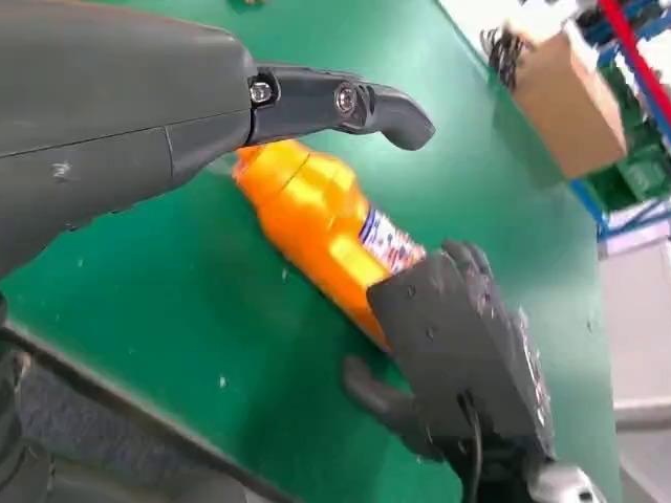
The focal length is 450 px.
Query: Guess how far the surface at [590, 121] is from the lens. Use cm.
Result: About 80.4 centimetres.
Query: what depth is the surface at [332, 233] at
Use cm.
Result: It's about 31.1 centimetres away.
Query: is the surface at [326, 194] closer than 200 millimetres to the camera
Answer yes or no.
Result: No
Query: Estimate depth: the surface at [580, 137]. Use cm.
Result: 82.7 centimetres.
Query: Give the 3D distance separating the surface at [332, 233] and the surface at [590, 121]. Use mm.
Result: Estimated: 700 millimetres.
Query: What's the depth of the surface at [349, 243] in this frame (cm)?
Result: It's roughly 31.7 centimetres from the lens.
